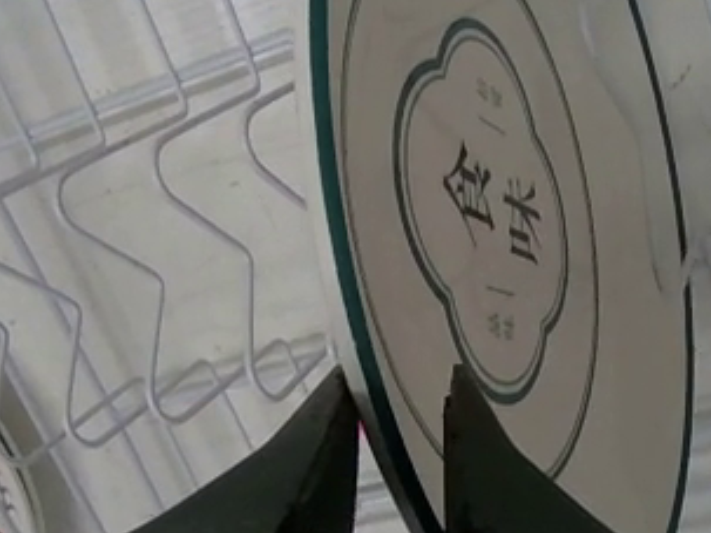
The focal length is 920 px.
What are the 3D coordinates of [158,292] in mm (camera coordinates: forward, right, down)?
(368, -76, 10)

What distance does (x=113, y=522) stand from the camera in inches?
16.30

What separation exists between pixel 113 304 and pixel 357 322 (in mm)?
264

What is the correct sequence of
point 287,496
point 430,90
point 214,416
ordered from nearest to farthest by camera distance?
point 287,496 < point 430,90 < point 214,416

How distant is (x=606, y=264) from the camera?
219 millimetres

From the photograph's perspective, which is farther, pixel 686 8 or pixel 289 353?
pixel 289 353

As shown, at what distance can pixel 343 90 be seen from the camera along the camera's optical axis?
0.14 meters

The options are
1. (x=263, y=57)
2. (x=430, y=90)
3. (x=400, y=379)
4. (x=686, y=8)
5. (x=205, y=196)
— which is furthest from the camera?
(x=205, y=196)

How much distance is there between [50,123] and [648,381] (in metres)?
0.24

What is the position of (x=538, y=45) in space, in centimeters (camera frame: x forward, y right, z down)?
(20.6, 4.2, -5.0)

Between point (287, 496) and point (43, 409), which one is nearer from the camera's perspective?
point (287, 496)

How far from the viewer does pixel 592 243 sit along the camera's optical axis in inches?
8.45

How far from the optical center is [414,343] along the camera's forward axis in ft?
0.48

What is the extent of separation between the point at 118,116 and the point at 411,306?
0.23 metres

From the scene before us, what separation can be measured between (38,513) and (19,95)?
18.1 cm

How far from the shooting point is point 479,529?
0.268ft

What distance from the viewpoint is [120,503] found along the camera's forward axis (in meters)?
0.41

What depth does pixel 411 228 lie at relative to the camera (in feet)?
0.52

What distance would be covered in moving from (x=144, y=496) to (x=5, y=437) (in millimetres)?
64

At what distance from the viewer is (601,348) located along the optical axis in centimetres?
21.1

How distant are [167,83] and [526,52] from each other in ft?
0.57

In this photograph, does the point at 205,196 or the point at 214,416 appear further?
the point at 214,416

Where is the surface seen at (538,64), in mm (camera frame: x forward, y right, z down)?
(205, 41, -45)
